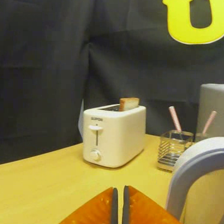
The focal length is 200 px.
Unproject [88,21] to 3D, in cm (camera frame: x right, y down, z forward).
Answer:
(-13.7, -57.5, 98.1)

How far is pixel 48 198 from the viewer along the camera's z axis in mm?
338

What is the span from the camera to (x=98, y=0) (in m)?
0.979

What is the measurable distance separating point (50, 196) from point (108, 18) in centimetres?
97.6

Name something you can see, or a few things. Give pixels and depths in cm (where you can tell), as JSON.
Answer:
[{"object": "white toaster", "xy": [113, 134], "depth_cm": 46.7}, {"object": "wooden table", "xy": [23, 194], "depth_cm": 34.3}, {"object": "curved grey handle", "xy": [199, 160]}, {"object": "wire basket", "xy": [173, 151]}]

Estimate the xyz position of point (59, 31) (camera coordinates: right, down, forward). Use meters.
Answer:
(-0.265, -0.447, 0.870)

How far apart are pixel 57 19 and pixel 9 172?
31.88 inches

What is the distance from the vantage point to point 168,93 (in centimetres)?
78.9

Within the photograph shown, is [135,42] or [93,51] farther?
[93,51]

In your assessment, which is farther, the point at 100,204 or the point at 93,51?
the point at 93,51

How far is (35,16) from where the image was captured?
0.760 m

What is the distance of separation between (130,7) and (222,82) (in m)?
0.624

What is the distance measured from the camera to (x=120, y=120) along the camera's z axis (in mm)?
467

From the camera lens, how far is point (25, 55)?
2.526ft

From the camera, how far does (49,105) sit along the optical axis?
2.940ft

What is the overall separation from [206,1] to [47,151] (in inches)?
42.14

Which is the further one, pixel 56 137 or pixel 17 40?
pixel 56 137

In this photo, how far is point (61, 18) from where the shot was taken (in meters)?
0.861
